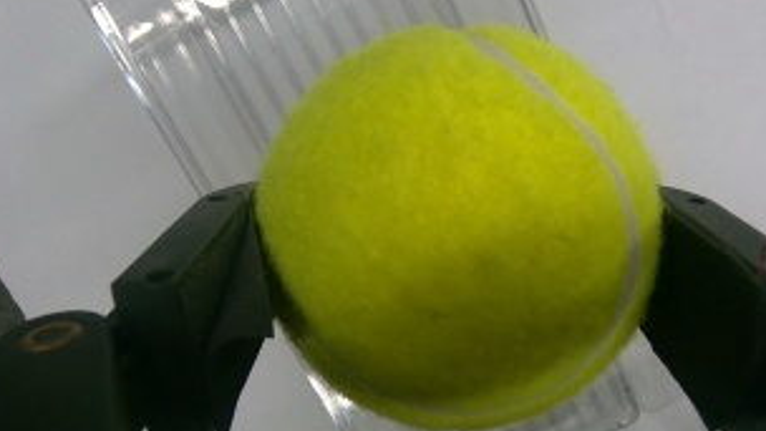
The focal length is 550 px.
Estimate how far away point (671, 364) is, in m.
0.10
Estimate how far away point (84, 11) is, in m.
0.20
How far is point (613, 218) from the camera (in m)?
0.08
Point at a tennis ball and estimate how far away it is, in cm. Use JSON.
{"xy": [457, 195], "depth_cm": 8.0}
